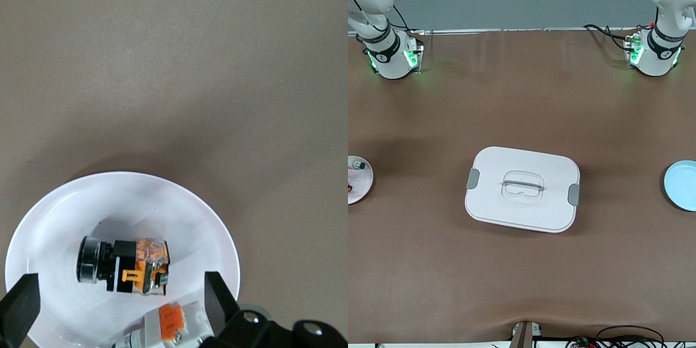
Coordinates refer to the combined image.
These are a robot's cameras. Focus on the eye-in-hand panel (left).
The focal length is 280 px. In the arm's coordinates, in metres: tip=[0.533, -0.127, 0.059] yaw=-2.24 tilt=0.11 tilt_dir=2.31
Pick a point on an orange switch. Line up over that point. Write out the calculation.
Orange switch: at (123, 264)
Going straight down, the gripper lands at: (127, 227)
Error right in the picture ~ -0.002 m
Error up in the picture ~ -0.014 m
Picture right, in the arm's axes = (cos(yaw), sin(yaw)) = (cos(-2.24), sin(-2.24)) = (-0.620, -0.784)
Picture up, in the arm's axes = (-sin(yaw), cos(yaw)) = (0.784, -0.620)
Move = error right * picture right + error up * picture up = -0.002 * (-0.620, -0.784) + (-0.014) * (0.784, -0.620) = (-0.010, 0.010) m
Goal = tip + move = (0.533, -0.127) + (-0.010, 0.010) = (0.523, -0.117) m
Length of the move = sqrt((-0.010)**2 + 0.010**2) = 0.014 m
Lined up already (within 0.02 m)? 0.014 < 0.02, so yes
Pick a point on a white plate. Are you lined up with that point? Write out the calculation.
White plate: at (123, 205)
Going straight down, the gripper lands at: (127, 227)
Error right in the picture ~ -0.003 m
Error up in the picture ~ 0.021 m
Picture right, in the arm's axes = (cos(yaw), sin(yaw)) = (cos(-2.24), sin(-2.24)) = (-0.620, -0.784)
Picture up, in the arm's axes = (-sin(yaw), cos(yaw)) = (0.784, -0.620)
Move = error right * picture right + error up * picture up = -0.003 * (-0.620, -0.784) + 0.021 * (0.784, -0.620) = (0.018, -0.011) m
Goal = tip + move = (0.533, -0.127) + (0.018, -0.011) = (0.551, -0.138) m
Length of the move = sqrt(0.018**2 + (-0.011)**2) = 0.021 m
Lined up (within 0.02 m)? 0.021 >= 0.02, so no
